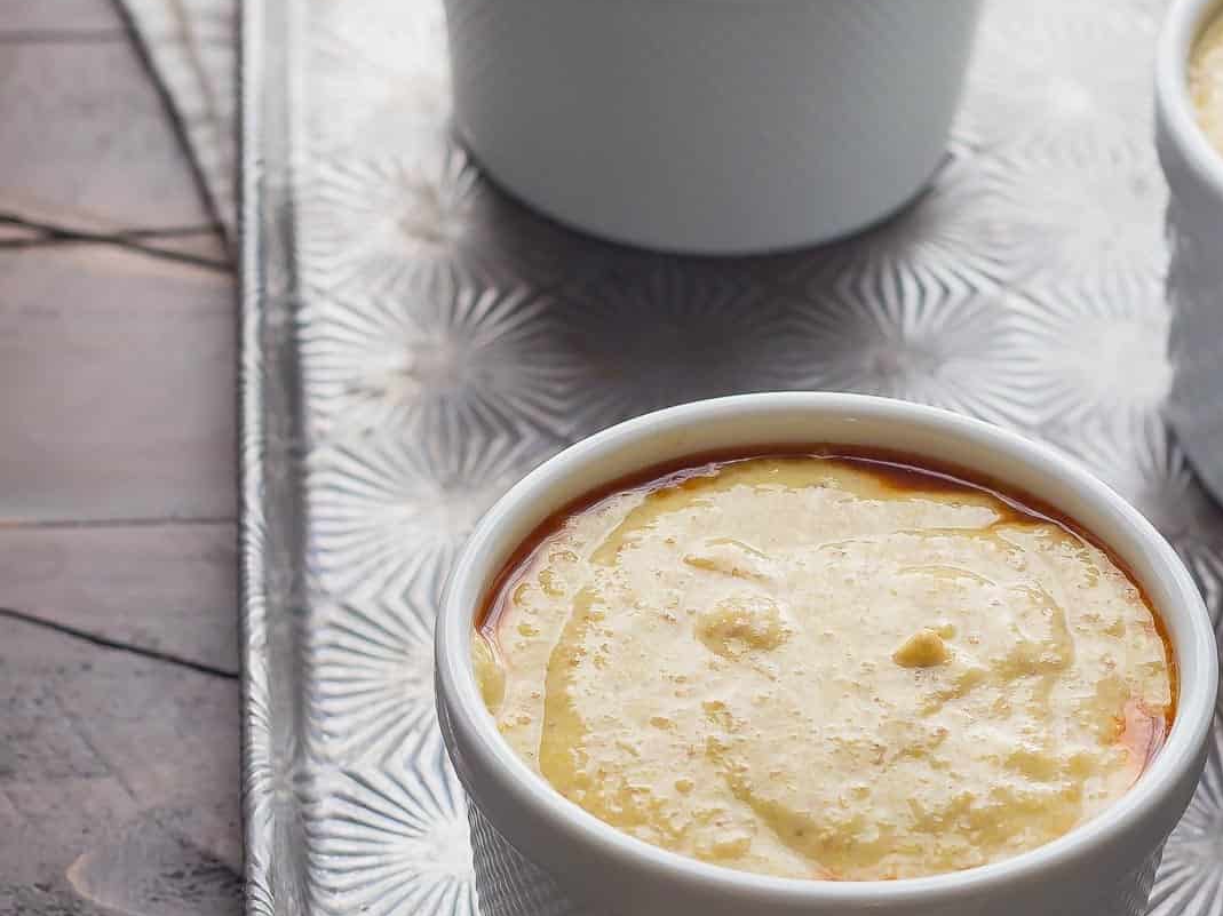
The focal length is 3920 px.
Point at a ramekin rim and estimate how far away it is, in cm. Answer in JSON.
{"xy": [830, 890], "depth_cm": 46.1}
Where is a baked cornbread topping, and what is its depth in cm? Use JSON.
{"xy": [826, 670], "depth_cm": 49.3}
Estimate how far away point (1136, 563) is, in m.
0.514
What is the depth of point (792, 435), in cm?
53.1
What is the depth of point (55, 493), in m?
0.613
